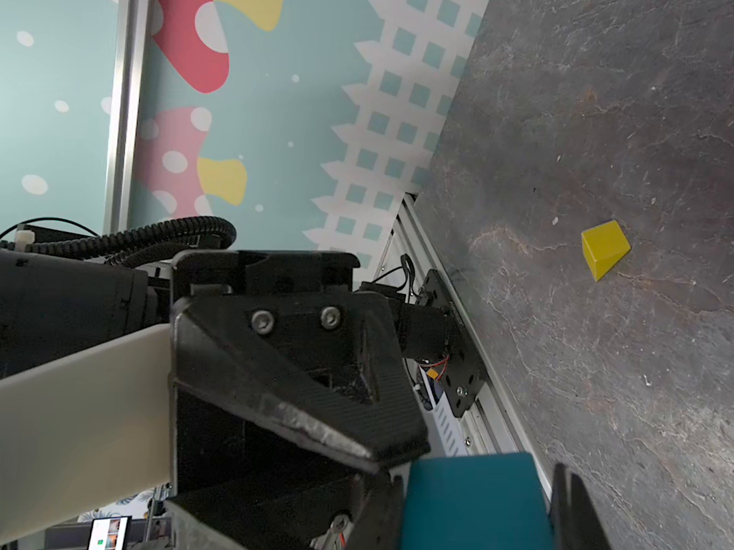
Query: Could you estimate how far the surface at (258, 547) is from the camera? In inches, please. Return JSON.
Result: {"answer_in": 5.1}
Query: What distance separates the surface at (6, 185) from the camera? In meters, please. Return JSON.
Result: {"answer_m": 0.714}
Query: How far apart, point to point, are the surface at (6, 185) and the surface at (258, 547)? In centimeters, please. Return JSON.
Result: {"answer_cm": 75.7}
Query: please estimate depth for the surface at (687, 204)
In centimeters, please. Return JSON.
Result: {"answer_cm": 27.0}
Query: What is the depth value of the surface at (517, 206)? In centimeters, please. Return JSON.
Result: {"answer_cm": 46.5}
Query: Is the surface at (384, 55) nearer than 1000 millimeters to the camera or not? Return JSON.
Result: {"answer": true}
